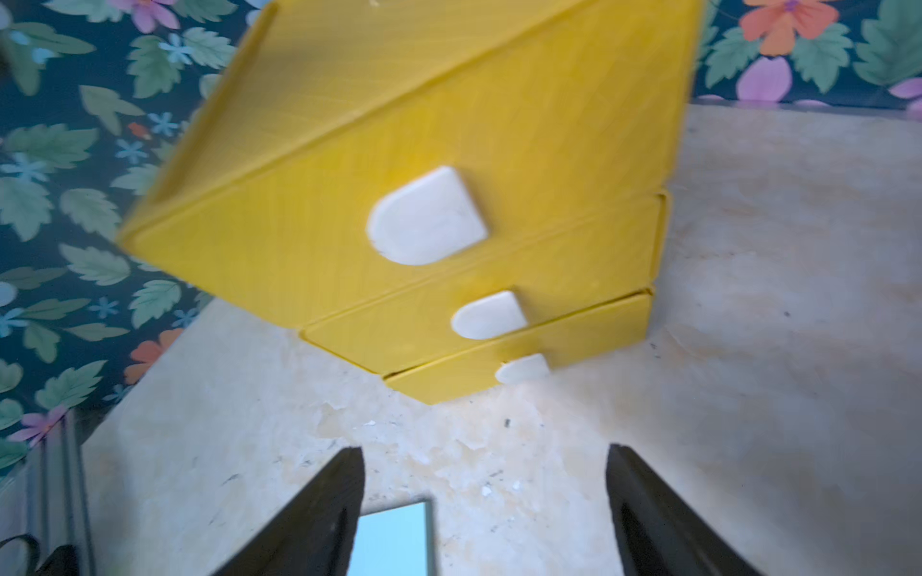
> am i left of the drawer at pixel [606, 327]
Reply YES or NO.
YES
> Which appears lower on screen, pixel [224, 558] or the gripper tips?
Pixel [224, 558].
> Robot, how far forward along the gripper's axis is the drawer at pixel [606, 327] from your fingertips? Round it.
11 centimeters.
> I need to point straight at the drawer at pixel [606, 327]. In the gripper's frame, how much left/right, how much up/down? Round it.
8 centimeters right, 3 centimeters down.
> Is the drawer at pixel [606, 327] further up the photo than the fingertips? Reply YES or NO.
YES.
